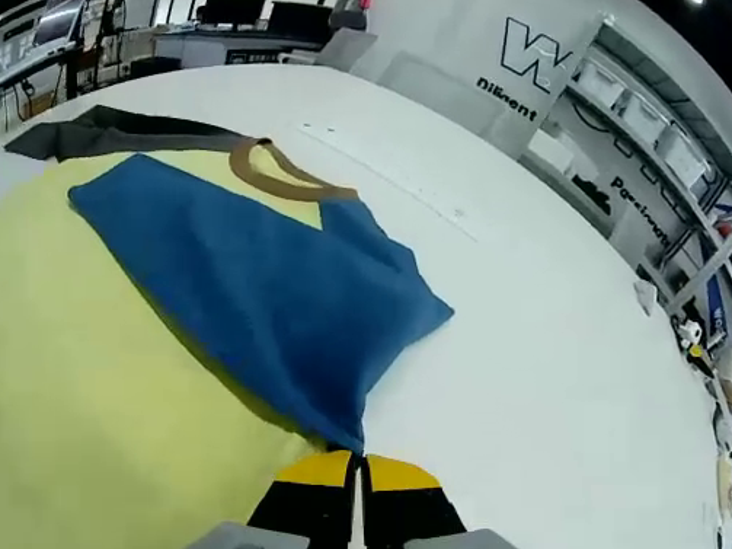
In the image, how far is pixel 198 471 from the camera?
9.0 centimetres

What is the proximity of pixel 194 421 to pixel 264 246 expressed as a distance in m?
0.108

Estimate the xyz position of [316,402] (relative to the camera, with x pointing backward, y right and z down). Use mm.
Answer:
(-124, -21, 55)

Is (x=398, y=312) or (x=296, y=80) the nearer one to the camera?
(x=398, y=312)

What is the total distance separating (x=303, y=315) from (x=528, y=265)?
0.897 ft

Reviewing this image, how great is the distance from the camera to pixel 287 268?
17.2 centimetres

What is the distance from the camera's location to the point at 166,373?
11.2 centimetres

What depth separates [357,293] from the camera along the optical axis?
6.77 inches

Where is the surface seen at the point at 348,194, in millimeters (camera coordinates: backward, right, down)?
(-255, -14, -68)

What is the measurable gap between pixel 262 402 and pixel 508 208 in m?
0.428

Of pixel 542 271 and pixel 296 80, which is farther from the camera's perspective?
pixel 296 80

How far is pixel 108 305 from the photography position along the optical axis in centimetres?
12.1

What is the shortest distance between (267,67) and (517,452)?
910 mm

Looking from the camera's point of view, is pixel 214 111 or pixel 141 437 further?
pixel 214 111

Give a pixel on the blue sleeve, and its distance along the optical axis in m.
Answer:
(262, 291), 0.154 m

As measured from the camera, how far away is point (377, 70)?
1872 millimetres

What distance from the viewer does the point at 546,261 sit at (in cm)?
35.0

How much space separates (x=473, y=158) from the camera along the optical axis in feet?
1.827
